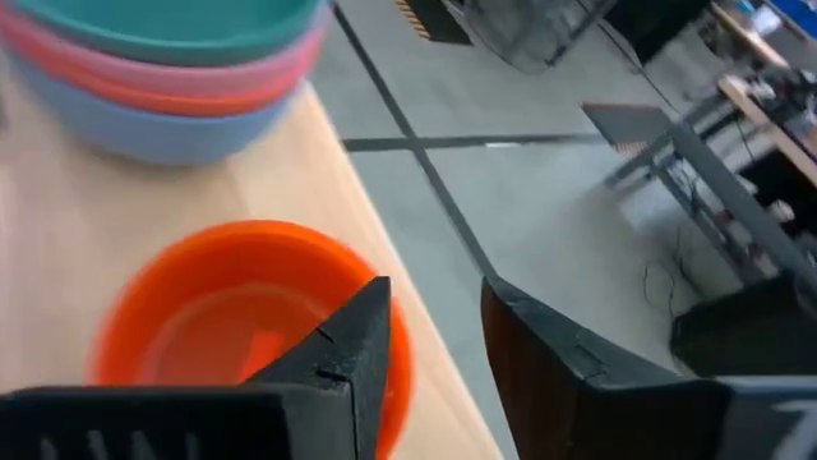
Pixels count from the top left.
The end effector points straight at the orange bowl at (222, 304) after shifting 9.6 centimeters to the left and 4.6 centimeters down.
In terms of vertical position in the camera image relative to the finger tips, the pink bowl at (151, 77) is further up.
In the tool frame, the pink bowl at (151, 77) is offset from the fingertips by 11.2 centimeters to the left, 5.4 centimeters up and 7.9 centimeters forward.
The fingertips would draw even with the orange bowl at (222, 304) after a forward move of 7.5 centimeters.
